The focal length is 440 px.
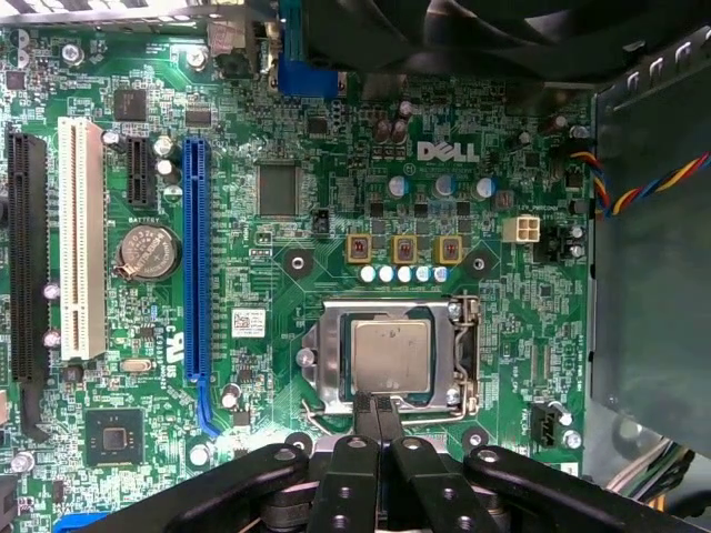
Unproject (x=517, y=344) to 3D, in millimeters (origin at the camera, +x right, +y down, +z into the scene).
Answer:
(71, 30, 189)

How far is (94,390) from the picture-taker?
0.17 metres

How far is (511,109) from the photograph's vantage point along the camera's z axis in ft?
0.60

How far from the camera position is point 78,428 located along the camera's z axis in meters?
0.17

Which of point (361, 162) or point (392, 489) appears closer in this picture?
point (392, 489)

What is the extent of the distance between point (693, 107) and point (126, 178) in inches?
8.13

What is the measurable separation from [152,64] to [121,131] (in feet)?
0.09

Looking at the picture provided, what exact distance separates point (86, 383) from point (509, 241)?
7.05 inches

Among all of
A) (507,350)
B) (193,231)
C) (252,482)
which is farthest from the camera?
(507,350)

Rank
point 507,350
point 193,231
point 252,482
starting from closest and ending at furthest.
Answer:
1. point 252,482
2. point 193,231
3. point 507,350

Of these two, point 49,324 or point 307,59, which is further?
point 49,324

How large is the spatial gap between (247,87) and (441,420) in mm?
158

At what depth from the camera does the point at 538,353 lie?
0.19m

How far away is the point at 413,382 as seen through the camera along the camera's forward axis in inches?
7.06

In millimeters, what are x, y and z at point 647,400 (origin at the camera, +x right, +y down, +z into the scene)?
(114, 49, 169)

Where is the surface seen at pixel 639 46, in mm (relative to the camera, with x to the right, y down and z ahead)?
(76, -61, 116)

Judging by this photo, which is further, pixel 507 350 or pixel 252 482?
pixel 507 350

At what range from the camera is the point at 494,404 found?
18.9 cm

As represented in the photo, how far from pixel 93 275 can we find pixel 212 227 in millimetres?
46

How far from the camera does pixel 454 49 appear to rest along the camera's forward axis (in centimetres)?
12.7

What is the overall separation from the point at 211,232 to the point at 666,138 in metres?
0.17

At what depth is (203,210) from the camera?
165 millimetres

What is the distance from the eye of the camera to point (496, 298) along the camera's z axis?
18.7 centimetres
